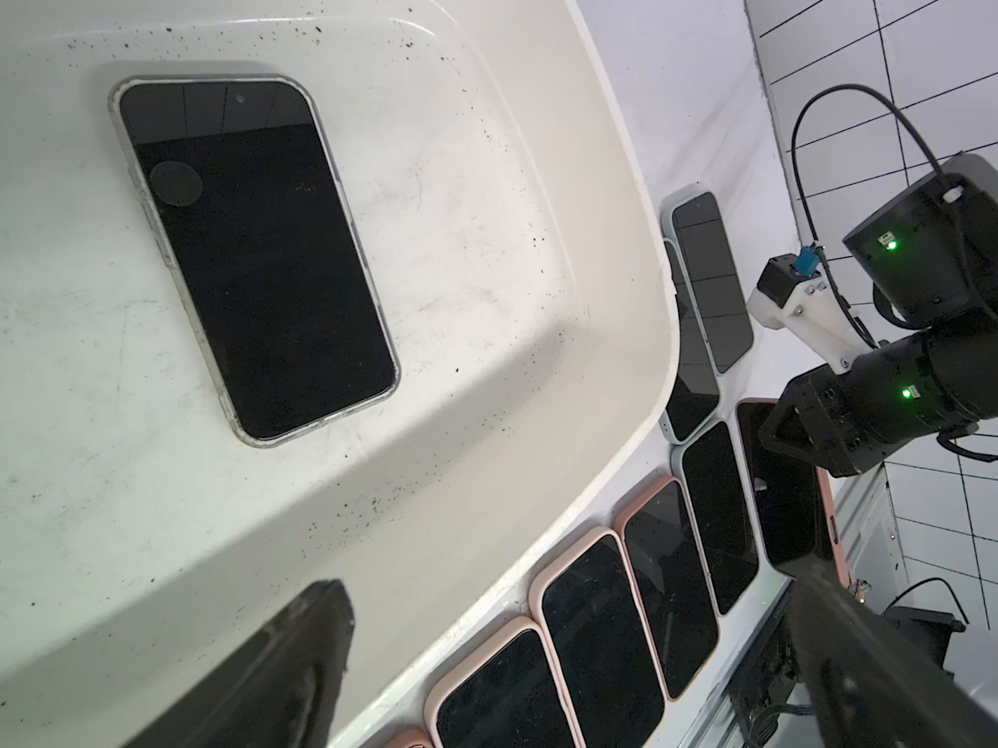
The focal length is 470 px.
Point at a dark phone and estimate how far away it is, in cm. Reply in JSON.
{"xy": [657, 533], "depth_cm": 36.3}
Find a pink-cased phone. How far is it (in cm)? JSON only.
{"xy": [522, 623], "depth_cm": 28.8}
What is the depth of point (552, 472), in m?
0.255
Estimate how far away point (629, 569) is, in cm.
34.0
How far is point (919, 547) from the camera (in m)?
0.659
